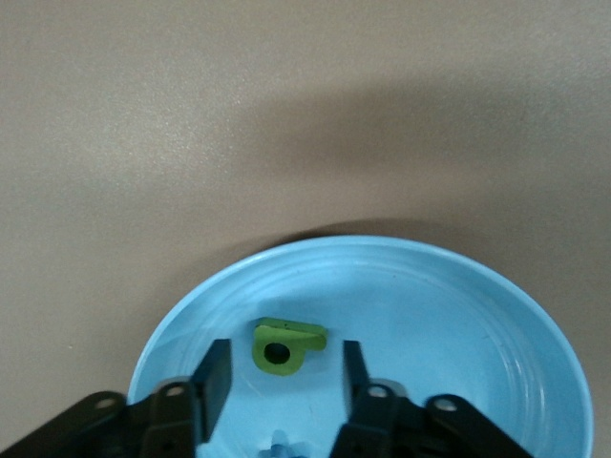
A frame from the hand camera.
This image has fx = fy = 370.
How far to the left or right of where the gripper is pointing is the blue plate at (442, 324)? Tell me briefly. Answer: Maybe 7.1 cm to the right.
